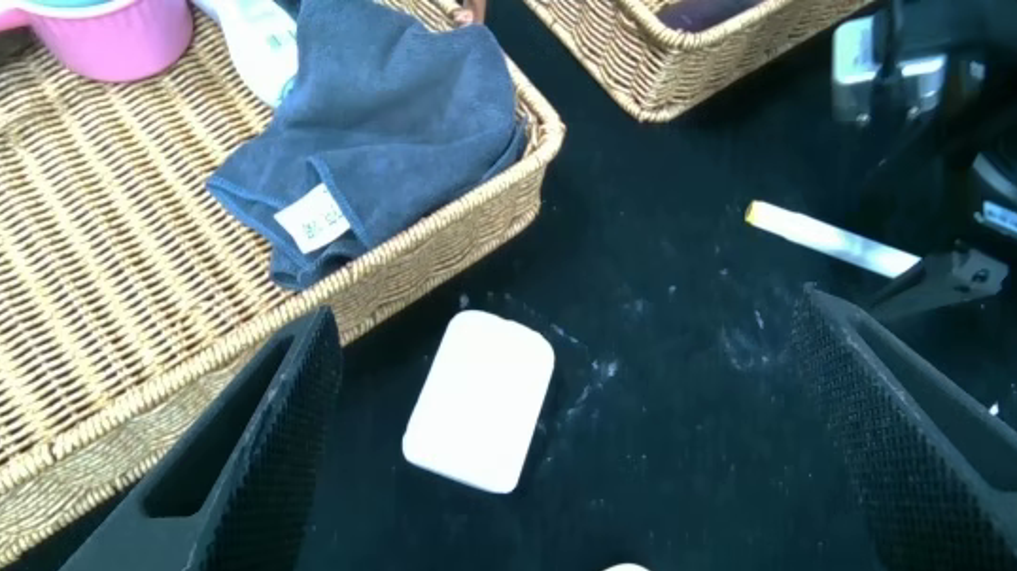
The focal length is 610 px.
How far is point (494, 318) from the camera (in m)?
0.321
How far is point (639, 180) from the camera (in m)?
0.397
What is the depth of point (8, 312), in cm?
30.3
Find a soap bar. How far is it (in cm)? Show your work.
Position in the image: (471, 428)
Edges: (453, 480), (510, 321)
Apparent span = √((510 − 453)² + (480 − 321)²) = 169 px
Actual span ≈ 8.6 cm
Depth = focal length × actual span / apparent span = 610 × 8.6 / 169 = 31.0 cm
